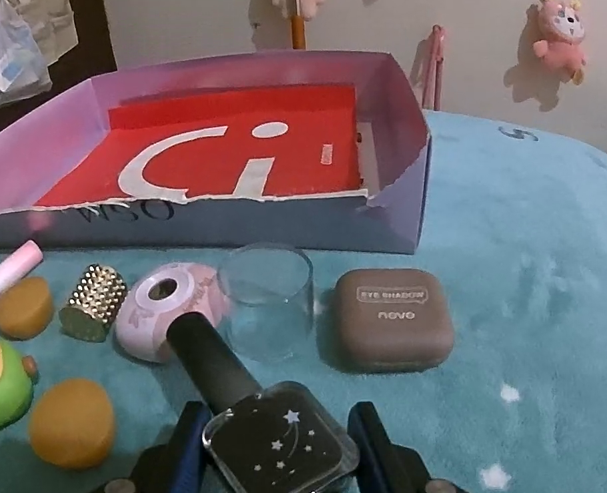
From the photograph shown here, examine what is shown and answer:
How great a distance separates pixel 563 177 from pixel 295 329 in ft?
0.935

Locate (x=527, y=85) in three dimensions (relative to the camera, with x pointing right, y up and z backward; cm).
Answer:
(68.3, 51.8, -105.5)

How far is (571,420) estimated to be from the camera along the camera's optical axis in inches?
5.13

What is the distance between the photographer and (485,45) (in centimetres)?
102.4

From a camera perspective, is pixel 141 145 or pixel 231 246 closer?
pixel 231 246

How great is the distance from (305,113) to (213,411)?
32.3 centimetres

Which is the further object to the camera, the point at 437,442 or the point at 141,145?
the point at 141,145

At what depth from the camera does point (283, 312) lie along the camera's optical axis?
0.153 m

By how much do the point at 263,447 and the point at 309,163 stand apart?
9.39 inches

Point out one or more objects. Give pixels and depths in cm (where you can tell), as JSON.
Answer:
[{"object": "black cap", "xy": [209, 357], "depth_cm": 12.1}, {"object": "clear cup", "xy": [267, 306]}, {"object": "black starred nail polish bottle", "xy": [280, 450], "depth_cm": 9.3}, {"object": "brown eyeshadow case", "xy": [387, 327], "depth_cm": 15.4}]

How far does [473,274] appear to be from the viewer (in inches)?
7.98

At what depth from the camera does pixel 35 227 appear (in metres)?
0.219

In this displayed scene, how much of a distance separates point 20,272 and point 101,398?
0.452ft

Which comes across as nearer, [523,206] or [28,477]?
[28,477]

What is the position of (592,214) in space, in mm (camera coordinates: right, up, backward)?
(219, 33, -255)

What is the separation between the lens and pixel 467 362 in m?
0.159

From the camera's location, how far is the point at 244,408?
102 mm

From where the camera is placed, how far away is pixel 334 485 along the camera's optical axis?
0.088 m
